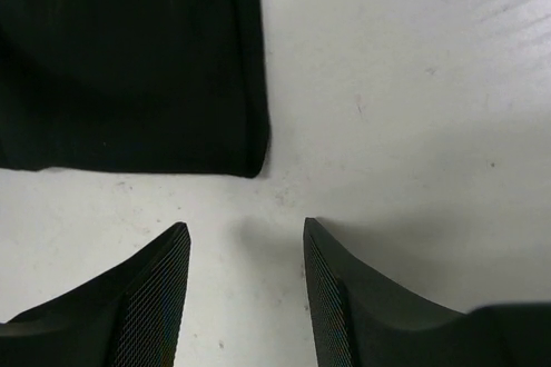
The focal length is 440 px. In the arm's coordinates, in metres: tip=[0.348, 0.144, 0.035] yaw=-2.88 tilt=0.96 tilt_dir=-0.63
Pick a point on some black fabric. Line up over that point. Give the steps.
Black fabric: at (86, 35)
Spot straight below the gripper: (275, 219)
Gap right in the image ≈ -0.107 m
Gap up in the image ≈ 0.075 m
Image right, in the arm's axes = (cos(yaw), sin(yaw)) = (cos(-2.88), sin(-2.88)) = (-0.966, -0.259)
Image up, in the arm's axes = (-sin(yaw), cos(yaw)) = (0.259, -0.966)
Move = gap right × image right + gap up × image up = -0.107 × (-0.966, -0.259) + 0.075 × (0.259, -0.966) = (0.123, -0.045) m
Target = tip + move = (0.348, 0.144) + (0.123, -0.045) = (0.471, 0.099) m
Length of the move = √(0.123² + (-0.045)²) = 0.131 m
Lined up already (within 0.02 m)? 0.131 ≥ 0.02, so no
